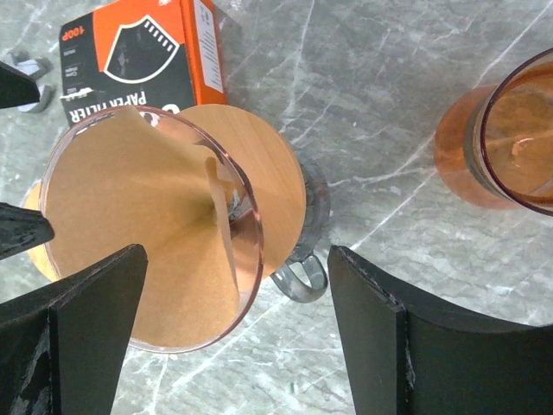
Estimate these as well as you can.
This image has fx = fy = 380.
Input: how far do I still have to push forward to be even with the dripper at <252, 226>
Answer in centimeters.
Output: Something like 0.8 centimeters.
